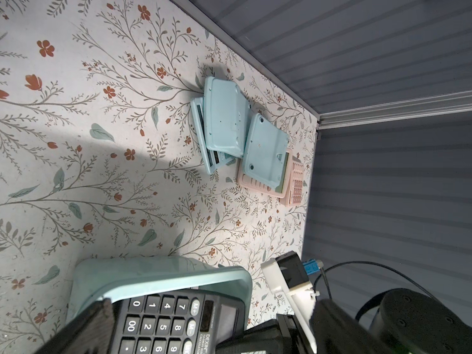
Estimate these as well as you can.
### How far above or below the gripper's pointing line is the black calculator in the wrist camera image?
Down 14 cm

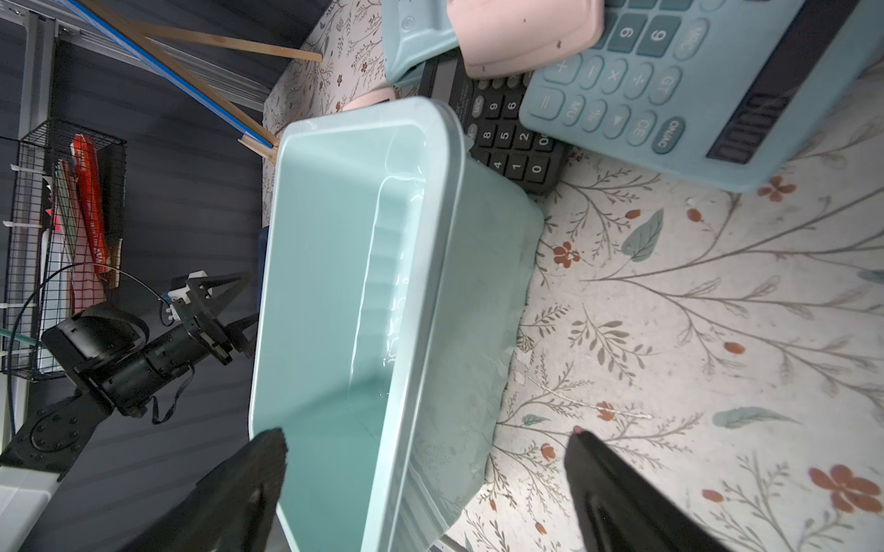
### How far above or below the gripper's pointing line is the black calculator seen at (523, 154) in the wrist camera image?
Up 6 cm

